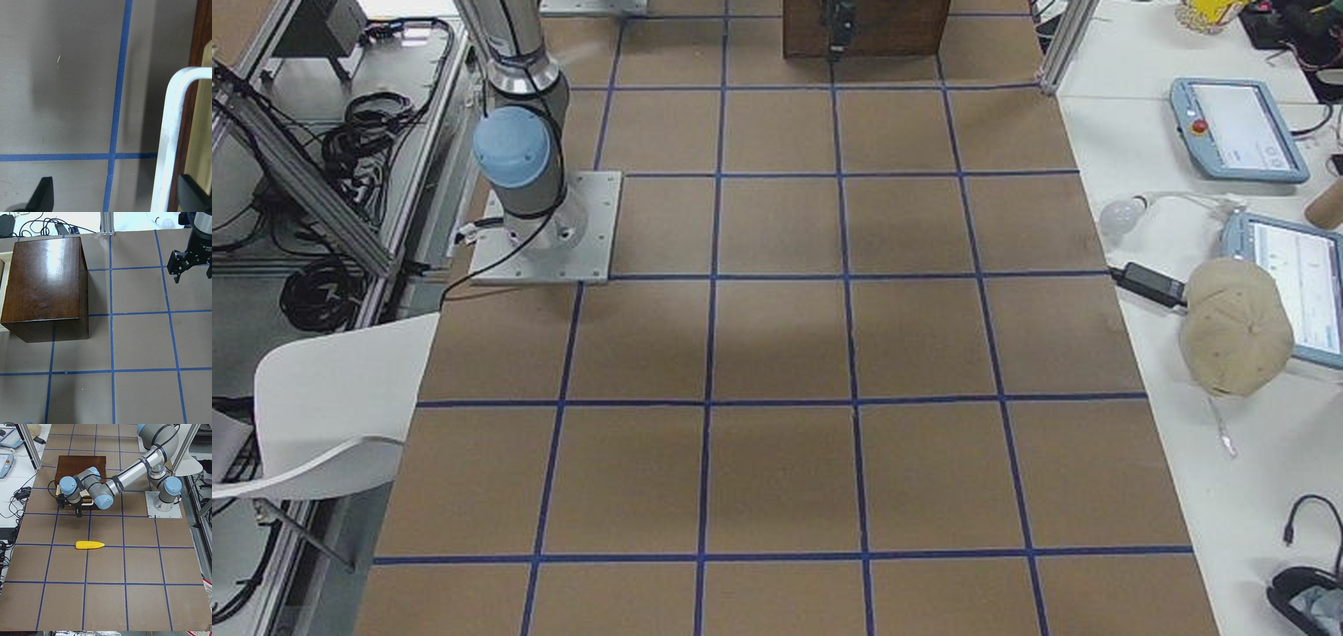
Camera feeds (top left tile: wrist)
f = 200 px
What two moves in the plane normal to the approach direction would put the TCP in line with the white handle seen at (x=172, y=133) in mm? Use a full sentence. To face the white handle seen at (x=172, y=133) head-on, the hand should translate 39mm right and 41mm up.
